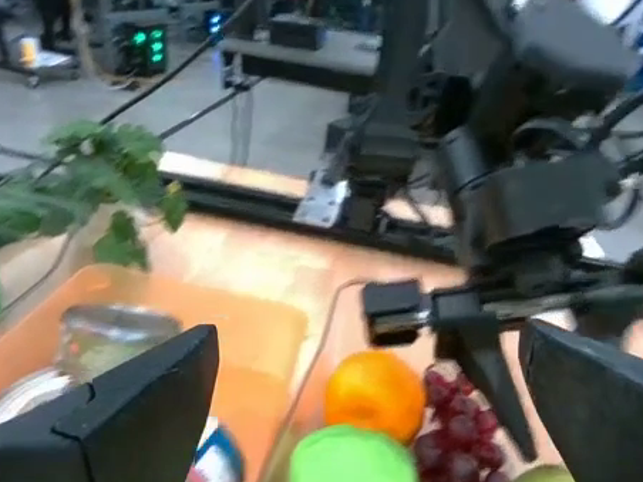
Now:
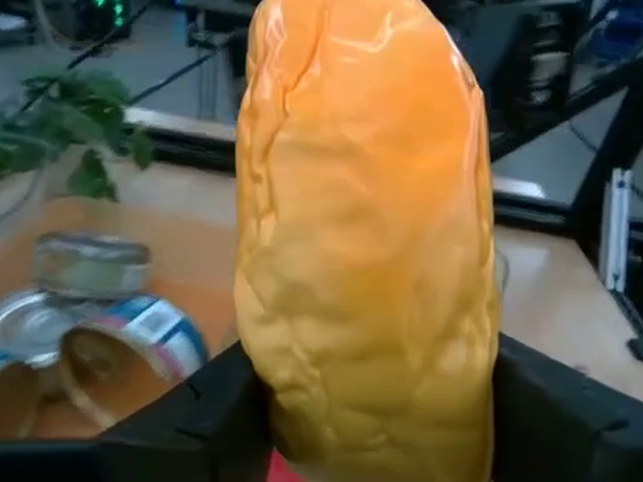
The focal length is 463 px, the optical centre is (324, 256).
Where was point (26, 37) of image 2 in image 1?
[70, 73]
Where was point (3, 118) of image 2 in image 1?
[34, 180]
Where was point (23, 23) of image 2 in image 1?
[68, 60]
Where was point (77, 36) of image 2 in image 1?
[117, 71]
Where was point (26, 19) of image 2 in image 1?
[71, 56]
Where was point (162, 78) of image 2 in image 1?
[194, 113]
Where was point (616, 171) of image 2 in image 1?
out of view
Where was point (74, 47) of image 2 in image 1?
[114, 82]
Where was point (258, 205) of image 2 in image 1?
moved
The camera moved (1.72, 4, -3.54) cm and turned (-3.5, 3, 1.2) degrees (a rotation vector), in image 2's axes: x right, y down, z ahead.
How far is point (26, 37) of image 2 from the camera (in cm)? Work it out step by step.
Match in image 1: (70, 73)
Lens distortion: small
Corrected for the turn = (70, 73) rotated by (3.5, -3, -1.2) degrees = (26, 39)
Parallax in y = 39 − 37 = 2 px, too small to triangulate
Depth by eye ≈ 378.1 cm
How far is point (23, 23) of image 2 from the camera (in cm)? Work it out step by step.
Match in image 1: (68, 60)
Lens distortion: small
Corrected for the turn = (68, 60) rotated by (3.5, -3, -1.2) degrees = (23, 25)
Parallax in y = 25 − 23 = 2 px, too small to triangulate
Depth by eye ≈ 373.4 cm
